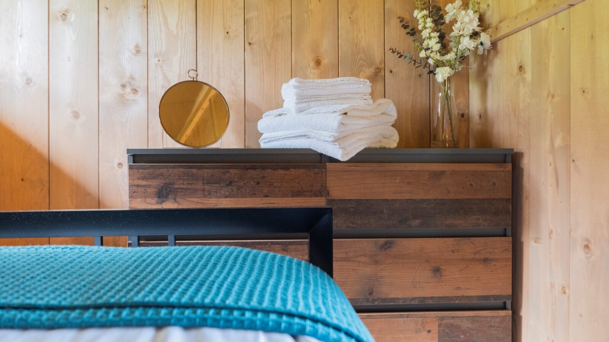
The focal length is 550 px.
**Question:** At what distance from the camera does the black dresser top appear?
**Answer:** approx. 190cm

**Question:** the depth at the point at column 18, row 138?
**Answer:** approx. 223cm

**Question:** Calculate the distance from the glass vase at column 444, row 115 to the dresser drawer at column 226, row 186.
**Answer:** approx. 91cm

**Question:** From the camera, how far is the point at column 82, row 180?
**Answer:** approx. 224cm

**Question:** From the viewpoint of this shot, is the folded white towel at column 338, row 146 under 300cm away? (Y/N)
**Answer:** Y

**Question:** Find the distance between the point at column 134, row 223 and the camera.
**Answer:** approx. 121cm

